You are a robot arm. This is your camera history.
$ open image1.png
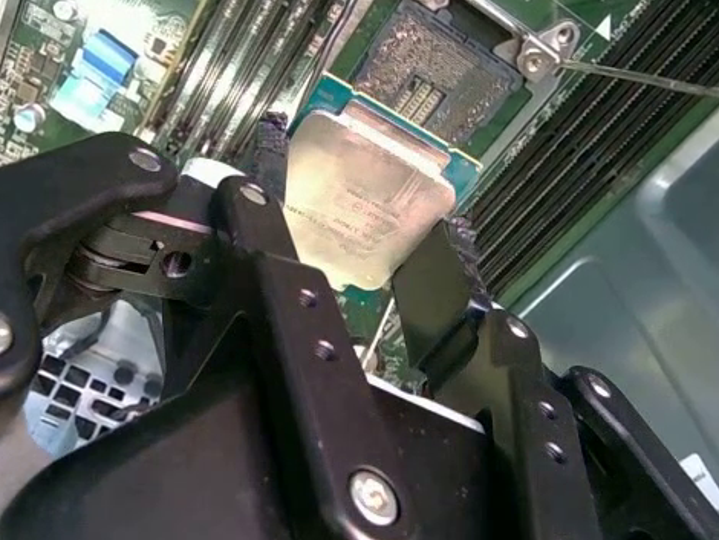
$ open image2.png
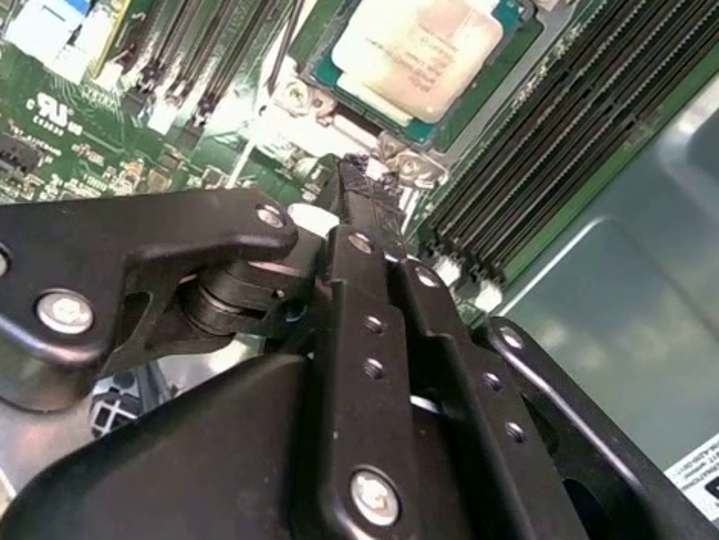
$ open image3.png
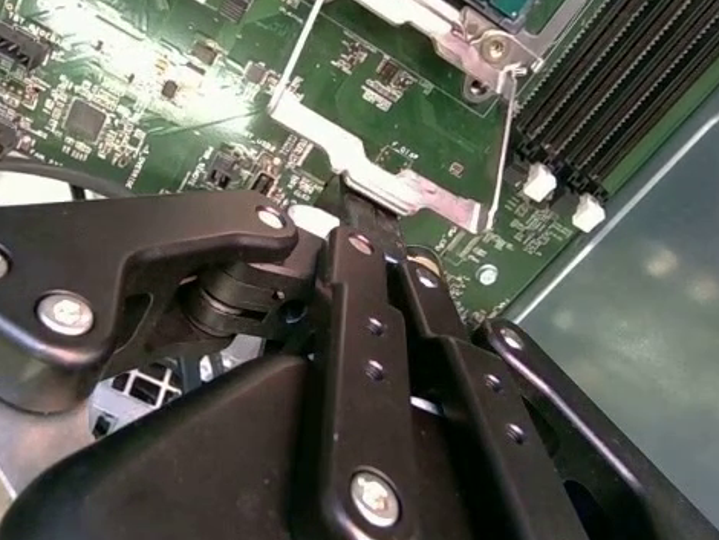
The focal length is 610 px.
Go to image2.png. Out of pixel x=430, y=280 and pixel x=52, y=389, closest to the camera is pixel x=52, y=389.
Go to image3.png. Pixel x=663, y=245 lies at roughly 7 inches from the camera.
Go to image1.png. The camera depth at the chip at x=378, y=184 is 6 inches.
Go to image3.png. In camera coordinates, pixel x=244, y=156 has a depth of 8 inches.
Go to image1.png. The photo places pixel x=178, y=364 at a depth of 4 inches.
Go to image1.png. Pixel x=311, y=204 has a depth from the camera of 6 inches.
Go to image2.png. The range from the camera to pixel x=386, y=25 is 7 inches.
